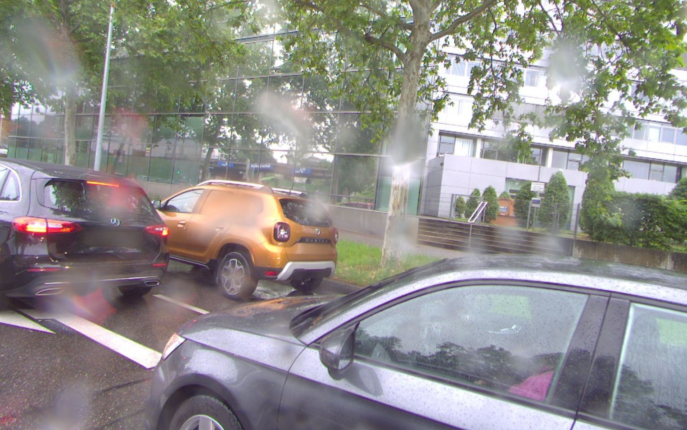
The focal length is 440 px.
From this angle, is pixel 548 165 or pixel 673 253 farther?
pixel 548 165

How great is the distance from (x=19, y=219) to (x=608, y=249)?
53.7 ft

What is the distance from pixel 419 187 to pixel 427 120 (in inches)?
249

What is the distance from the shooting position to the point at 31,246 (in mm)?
4472

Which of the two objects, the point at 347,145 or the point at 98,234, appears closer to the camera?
the point at 98,234

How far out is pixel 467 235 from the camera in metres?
18.8

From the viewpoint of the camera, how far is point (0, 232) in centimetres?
453

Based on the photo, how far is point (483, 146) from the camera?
44459 millimetres

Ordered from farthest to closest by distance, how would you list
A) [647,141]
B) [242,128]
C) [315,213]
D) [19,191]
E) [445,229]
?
[647,141]
[242,128]
[445,229]
[315,213]
[19,191]

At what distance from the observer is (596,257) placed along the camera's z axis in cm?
1528

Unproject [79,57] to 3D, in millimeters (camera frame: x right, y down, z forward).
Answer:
(-9622, -5556, 16845)

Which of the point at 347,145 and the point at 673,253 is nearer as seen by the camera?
the point at 673,253

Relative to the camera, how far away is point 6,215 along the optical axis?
4.54 m

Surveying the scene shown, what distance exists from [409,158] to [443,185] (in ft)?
92.7

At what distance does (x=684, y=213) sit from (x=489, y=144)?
1170 inches

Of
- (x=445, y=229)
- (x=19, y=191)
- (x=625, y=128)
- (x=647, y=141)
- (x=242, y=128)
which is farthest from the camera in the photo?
(x=647, y=141)

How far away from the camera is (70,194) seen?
15.7 ft

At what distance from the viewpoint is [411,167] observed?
9.90 metres

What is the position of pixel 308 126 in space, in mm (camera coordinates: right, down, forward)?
(-2272, -5612, 29519)

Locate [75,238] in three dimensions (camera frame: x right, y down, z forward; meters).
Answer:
(-2.74, 0.23, 4.73)

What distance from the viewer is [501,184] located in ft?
122

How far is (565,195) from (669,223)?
5.29m

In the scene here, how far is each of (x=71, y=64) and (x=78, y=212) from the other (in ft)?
49.0
